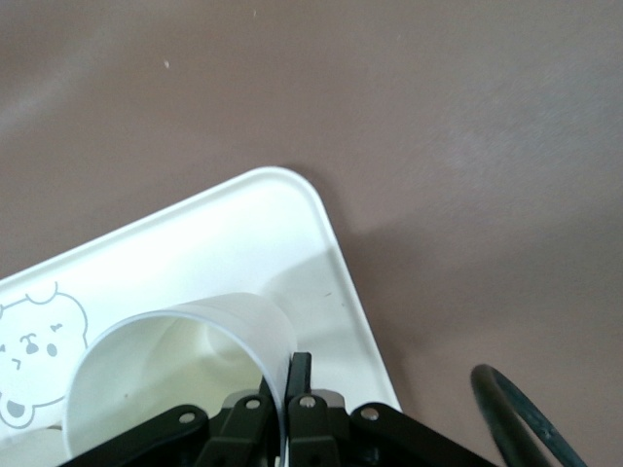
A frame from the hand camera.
Input: From where this photo was taken, how far away is the cup at pixel <174, 374>?
Output: 18.5cm
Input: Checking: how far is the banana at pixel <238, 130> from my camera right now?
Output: This image doesn't seem to have a banana in it.
Input: At which pixel can you see the tray, and how far away, in cm?
Output: <223, 243>, 23.7cm
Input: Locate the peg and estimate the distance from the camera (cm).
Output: I don't see a peg.
